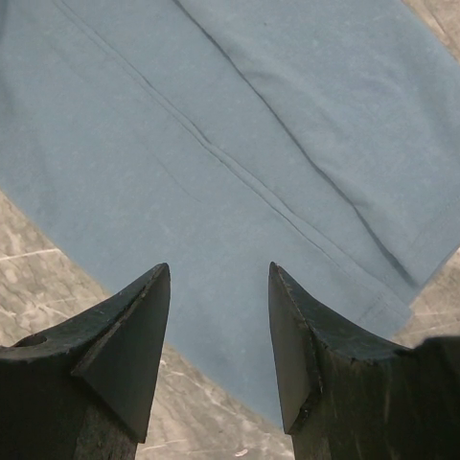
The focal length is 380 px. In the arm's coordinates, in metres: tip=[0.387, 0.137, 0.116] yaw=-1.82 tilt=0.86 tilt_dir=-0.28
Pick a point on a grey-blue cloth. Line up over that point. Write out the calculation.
Grey-blue cloth: pixel (221, 138)
Spot straight below the gripper: (218, 253)
Offset right in the image ≈ 0.002 m
Offset up in the image ≈ 0.076 m
Image right, in the arm's axes = (cos(yaw), sin(yaw)) = (cos(-1.82), sin(-1.82)) = (-0.247, -0.969)
Image up, in the arm's axes = (-sin(yaw), cos(yaw)) = (0.969, -0.247)
Move = offset right × image right + offset up × image up = 0.002 × (-0.247, -0.969) + 0.076 × (0.969, -0.247) = (0.073, -0.021) m
Goal = tip + move = (0.387, 0.137) + (0.073, -0.021) = (0.460, 0.116) m
Length of the move = √(0.073² + (-0.021)²) = 0.076 m
Lined up before the move (within 0.02 m)? 0.076 ≥ 0.02, so no
